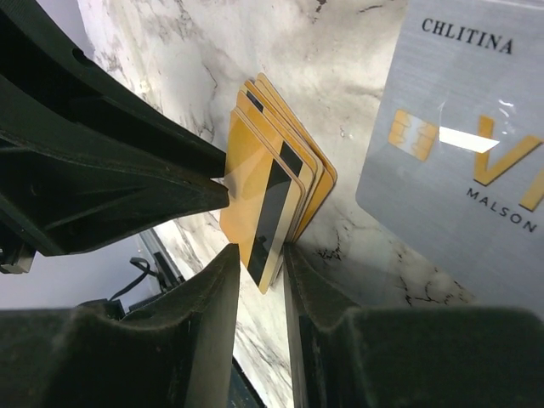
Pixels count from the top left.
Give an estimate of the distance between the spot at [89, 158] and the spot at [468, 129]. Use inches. About 4.6 in
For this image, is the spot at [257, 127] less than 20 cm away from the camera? Yep
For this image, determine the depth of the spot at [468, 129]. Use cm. About 6.4 cm
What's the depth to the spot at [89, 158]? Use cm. About 11.9 cm
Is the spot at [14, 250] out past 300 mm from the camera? Nope
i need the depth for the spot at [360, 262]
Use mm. About 114 mm
